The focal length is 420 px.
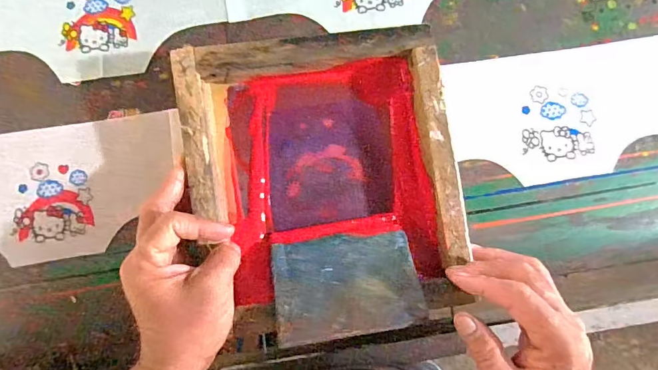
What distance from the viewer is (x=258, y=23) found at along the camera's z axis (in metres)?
0.450

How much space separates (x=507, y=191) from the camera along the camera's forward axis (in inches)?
16.77

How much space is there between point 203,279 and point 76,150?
8.72 inches

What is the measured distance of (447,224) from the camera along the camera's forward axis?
1.212 ft

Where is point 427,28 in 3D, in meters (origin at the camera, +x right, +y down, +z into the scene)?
(0.089, -0.142, 0.381)

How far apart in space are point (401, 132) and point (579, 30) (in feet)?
0.756

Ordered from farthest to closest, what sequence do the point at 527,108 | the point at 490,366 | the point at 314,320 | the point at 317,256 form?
the point at 527,108 > the point at 317,256 > the point at 314,320 > the point at 490,366

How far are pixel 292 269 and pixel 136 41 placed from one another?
296 millimetres

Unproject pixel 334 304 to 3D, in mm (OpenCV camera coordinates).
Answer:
(5, 101, 355)

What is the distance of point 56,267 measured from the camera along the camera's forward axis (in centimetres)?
41.9

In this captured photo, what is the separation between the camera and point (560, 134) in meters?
0.431

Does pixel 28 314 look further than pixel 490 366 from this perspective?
Yes

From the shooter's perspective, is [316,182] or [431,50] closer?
[431,50]

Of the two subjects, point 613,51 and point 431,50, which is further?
point 613,51

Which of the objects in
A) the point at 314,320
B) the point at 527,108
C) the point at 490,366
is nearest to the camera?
the point at 490,366

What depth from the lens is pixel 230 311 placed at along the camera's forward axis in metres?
0.331

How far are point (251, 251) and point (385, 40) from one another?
9.19 inches

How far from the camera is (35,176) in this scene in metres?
0.425

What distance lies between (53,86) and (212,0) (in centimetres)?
18.9

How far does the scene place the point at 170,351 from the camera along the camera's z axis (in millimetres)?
320

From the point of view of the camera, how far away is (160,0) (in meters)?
0.455

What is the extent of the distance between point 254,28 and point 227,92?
8.4cm

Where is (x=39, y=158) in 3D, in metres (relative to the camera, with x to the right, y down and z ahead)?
(-0.294, -0.027, 0.429)
